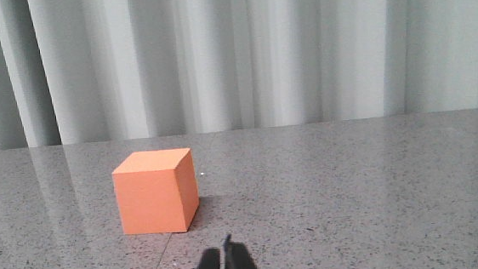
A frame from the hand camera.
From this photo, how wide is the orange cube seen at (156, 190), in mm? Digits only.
84

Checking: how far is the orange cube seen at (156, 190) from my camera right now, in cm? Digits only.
37.4

